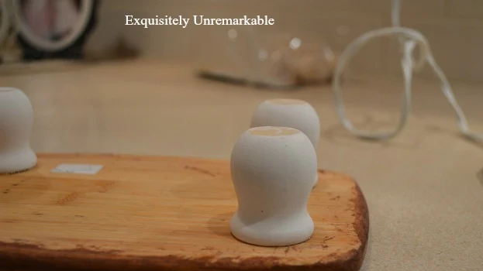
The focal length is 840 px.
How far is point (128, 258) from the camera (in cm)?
40.4
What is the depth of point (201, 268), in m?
0.402
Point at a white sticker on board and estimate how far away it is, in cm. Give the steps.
Pixel: (77, 169)
Endpoints: (53, 169), (101, 169)
Span in pixels = 101 - 53 = 48 px
True span ≈ 3.0 cm
Distance from the camera = focal length * true span / span in pixels = 840 * 3.0 / 48 = 52.5 cm
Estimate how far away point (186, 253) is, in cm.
40.9
